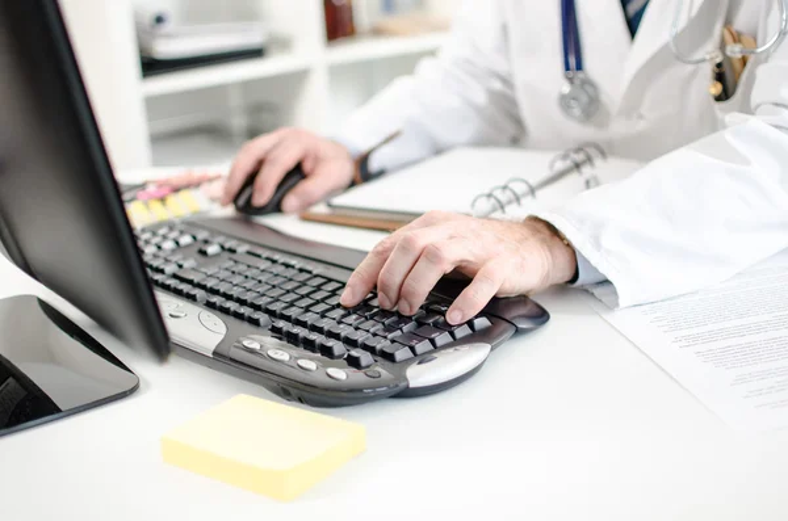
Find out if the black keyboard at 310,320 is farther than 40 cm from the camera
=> yes
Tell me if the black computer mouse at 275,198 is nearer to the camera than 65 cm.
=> no
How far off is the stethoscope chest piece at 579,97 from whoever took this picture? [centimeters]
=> About 136.4 cm from the camera.
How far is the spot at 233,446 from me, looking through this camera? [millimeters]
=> 823 mm.
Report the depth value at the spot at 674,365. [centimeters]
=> It's 90.0 cm away.
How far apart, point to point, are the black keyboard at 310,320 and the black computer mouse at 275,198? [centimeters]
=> Looks like 33.8 cm.
